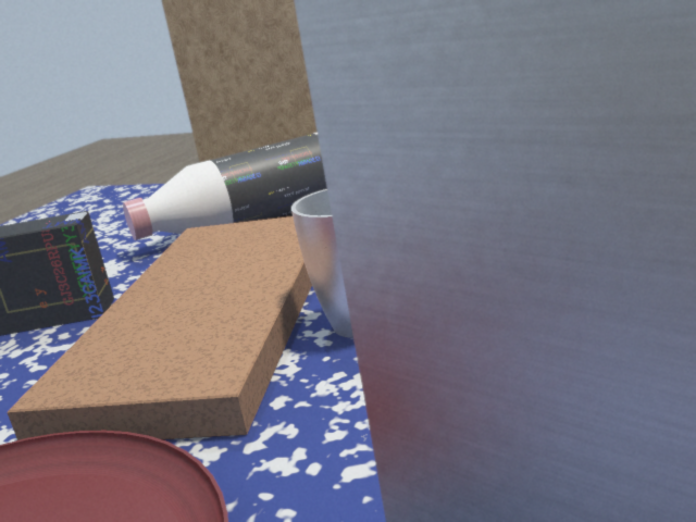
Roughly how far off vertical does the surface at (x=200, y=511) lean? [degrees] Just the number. 67
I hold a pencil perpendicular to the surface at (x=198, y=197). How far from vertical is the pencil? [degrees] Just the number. 70
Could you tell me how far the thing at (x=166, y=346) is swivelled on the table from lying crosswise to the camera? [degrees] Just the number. 82
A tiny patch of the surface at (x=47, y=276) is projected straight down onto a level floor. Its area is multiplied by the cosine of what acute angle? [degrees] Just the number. 90
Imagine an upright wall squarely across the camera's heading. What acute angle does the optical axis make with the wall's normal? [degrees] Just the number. 21
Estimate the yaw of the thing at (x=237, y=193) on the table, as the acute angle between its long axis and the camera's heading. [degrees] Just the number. 66
